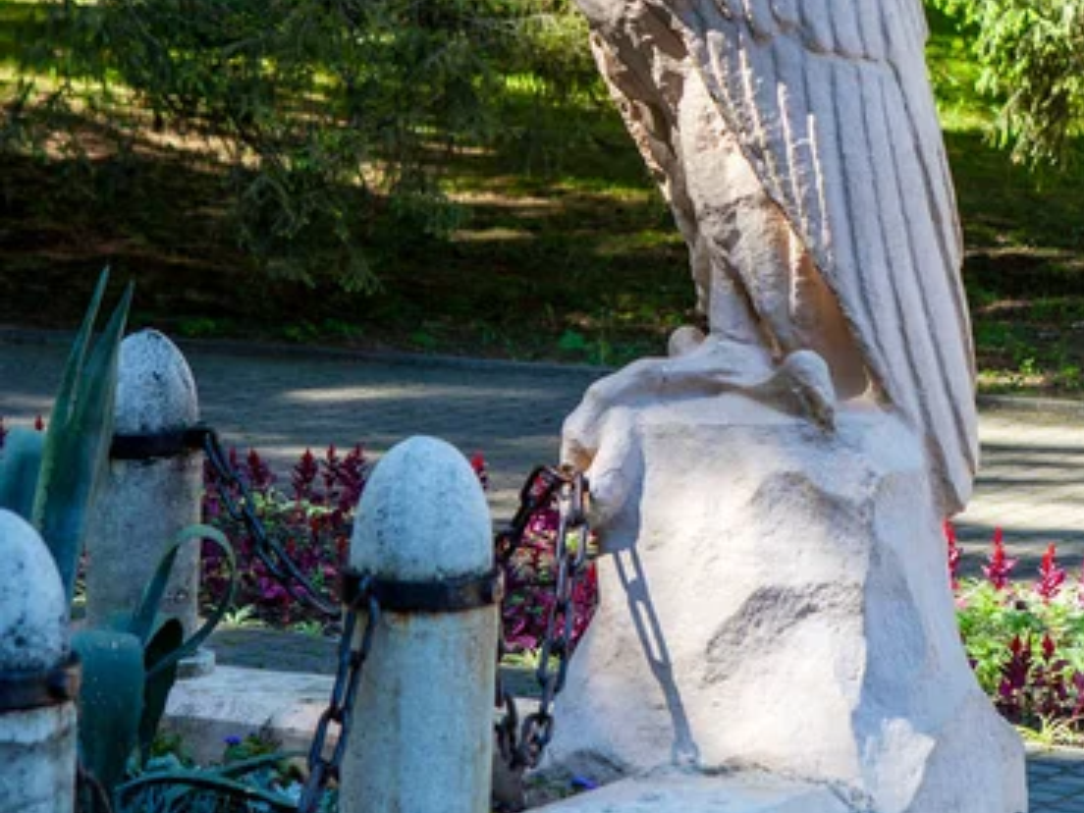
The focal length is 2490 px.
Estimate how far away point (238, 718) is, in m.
5.855
